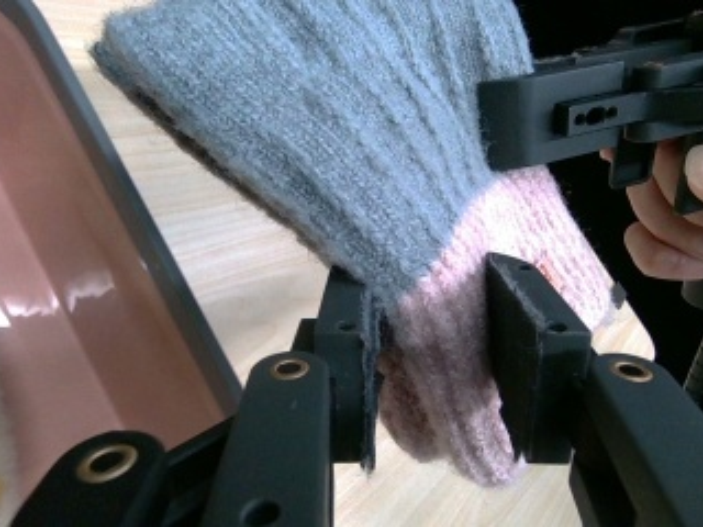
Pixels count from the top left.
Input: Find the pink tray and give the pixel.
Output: (23, 273)
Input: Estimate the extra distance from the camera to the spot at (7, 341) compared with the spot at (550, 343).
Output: about 13.2 centimetres
